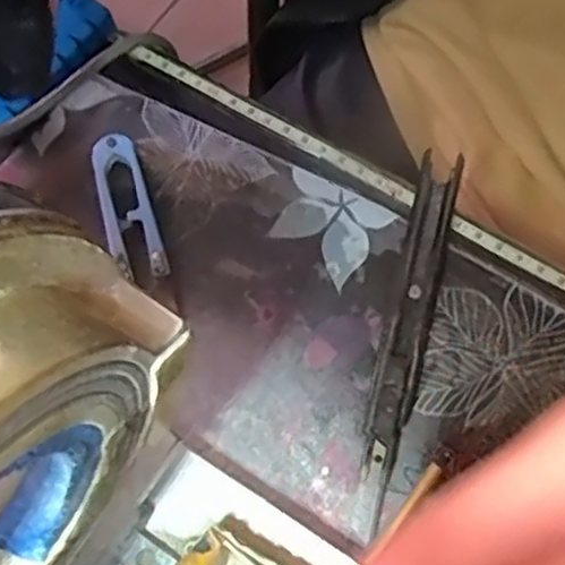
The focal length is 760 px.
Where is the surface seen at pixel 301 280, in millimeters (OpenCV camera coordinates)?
(8, -1, 325)

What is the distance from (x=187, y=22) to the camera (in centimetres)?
121.3

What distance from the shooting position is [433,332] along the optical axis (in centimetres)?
31.3

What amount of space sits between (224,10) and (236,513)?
43.62 inches

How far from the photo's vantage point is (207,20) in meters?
1.232

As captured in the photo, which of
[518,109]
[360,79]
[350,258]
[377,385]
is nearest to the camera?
[377,385]

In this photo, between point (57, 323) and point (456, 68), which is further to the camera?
point (456, 68)

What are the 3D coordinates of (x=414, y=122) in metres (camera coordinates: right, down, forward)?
(0.084, -0.101, 0.477)

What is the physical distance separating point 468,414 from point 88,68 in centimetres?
22.8

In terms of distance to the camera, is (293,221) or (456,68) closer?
(293,221)

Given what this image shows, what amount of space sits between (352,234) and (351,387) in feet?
0.222

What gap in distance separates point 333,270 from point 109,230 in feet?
0.323

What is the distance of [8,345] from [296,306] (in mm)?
199

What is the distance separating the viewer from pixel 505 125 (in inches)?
17.51

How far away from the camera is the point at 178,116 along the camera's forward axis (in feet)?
1.168

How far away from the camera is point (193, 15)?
1.216 metres

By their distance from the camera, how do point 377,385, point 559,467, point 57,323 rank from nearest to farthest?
point 559,467 < point 57,323 < point 377,385

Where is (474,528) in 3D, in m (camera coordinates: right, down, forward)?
(0.028, 0.036, 0.110)

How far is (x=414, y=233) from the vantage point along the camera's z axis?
0.321 meters

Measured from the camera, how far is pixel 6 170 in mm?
350

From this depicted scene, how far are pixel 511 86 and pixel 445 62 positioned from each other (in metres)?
0.044

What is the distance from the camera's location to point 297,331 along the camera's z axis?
31.7cm
